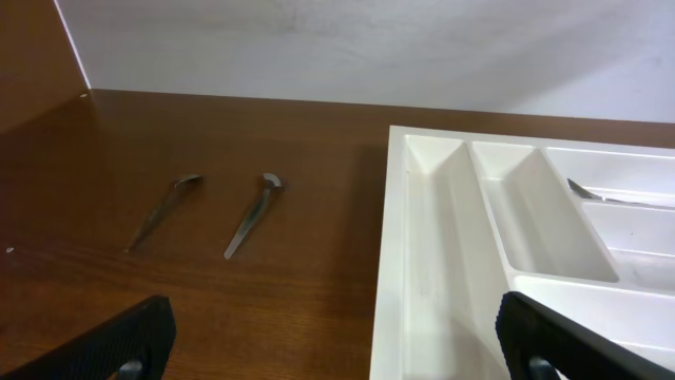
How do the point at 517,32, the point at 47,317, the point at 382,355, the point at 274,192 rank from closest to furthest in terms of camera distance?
the point at 382,355, the point at 47,317, the point at 274,192, the point at 517,32

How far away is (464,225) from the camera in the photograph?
342 millimetres

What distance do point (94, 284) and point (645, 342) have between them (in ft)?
1.438

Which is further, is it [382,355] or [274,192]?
[274,192]

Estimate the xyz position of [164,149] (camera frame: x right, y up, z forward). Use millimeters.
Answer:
(-245, 58, 476)

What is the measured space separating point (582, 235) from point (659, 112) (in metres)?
0.457

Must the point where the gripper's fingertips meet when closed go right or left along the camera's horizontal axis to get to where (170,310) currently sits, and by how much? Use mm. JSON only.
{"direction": "left", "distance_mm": 46}

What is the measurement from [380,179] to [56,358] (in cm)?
37.7

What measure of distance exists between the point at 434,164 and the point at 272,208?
0.660 ft

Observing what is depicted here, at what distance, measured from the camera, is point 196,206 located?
377 mm

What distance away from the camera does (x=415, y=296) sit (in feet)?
0.952

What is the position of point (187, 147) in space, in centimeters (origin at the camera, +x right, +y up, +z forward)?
(-21.3, 6.1, 47.9)

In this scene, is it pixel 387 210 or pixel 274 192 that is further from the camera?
pixel 274 192

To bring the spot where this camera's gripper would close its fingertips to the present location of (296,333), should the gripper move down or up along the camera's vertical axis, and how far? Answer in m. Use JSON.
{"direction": "down", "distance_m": 0.074}

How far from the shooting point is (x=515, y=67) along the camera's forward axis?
544 mm

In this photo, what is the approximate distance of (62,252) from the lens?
32.0 centimetres

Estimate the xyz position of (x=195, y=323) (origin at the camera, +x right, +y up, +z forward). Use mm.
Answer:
(-111, -102, 263)

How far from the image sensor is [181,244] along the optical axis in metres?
0.331

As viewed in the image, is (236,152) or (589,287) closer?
(589,287)

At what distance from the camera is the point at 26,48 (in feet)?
1.778

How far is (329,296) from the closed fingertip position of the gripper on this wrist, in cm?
19.9

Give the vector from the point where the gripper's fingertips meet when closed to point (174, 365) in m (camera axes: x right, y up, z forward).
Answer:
(-0.114, -0.088, 0.141)

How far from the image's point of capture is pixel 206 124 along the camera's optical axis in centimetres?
53.7

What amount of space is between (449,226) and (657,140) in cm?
41.4

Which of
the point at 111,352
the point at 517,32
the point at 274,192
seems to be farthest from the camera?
the point at 517,32

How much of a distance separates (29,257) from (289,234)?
0.242 m

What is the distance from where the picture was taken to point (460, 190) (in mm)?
377
